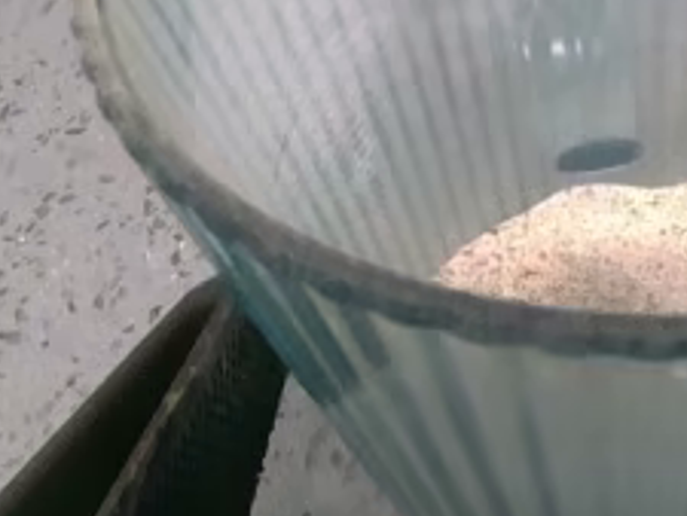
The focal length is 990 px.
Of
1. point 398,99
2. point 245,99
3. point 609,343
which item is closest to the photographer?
point 609,343

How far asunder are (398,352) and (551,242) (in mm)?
107

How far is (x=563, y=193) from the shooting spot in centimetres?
16.1

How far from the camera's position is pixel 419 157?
0.457ft

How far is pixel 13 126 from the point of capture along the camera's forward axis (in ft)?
0.793

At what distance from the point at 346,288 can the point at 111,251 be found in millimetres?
164

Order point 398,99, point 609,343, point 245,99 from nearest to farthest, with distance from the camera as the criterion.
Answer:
1. point 609,343
2. point 245,99
3. point 398,99

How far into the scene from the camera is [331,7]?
0.118 m

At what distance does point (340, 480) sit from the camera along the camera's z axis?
167 millimetres

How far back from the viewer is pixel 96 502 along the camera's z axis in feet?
0.292

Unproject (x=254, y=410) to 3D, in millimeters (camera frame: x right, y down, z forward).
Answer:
(-9, 17, 112)

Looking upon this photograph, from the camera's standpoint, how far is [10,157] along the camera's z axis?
0.235 m

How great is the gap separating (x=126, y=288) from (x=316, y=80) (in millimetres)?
98

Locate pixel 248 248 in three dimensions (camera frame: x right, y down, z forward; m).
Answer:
(-0.005, 0.000, 0.057)

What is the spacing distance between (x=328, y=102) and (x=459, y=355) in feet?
0.240

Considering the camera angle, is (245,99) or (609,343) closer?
(609,343)

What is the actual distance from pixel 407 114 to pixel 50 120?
12.9cm

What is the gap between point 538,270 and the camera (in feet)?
0.515

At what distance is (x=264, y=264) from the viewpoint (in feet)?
0.189

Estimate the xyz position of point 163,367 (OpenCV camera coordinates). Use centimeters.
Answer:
(-1.7, 1.1, 10.2)

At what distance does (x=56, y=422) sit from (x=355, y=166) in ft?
0.294

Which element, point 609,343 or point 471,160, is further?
point 471,160
